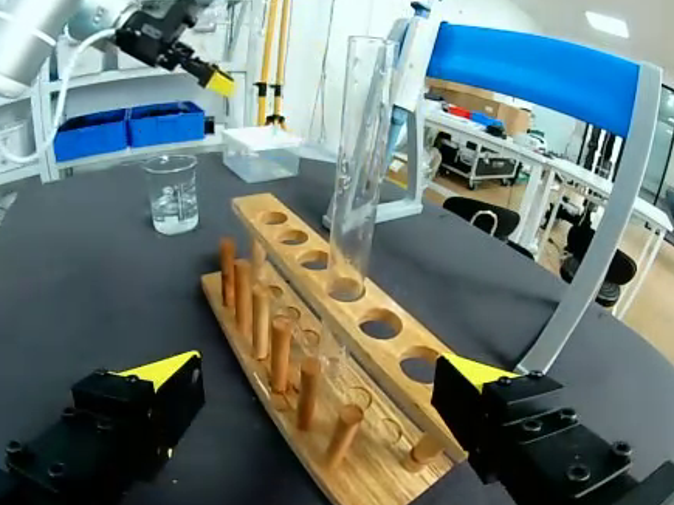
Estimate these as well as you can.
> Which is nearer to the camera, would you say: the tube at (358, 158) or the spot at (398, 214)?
tube at (358, 158)
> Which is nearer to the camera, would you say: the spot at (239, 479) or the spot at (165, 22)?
spot at (239, 479)
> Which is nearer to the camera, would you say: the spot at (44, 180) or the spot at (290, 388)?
spot at (290, 388)
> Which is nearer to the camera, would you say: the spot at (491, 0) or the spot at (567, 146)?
spot at (491, 0)
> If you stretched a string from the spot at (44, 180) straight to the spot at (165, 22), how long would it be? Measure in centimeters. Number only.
155.7
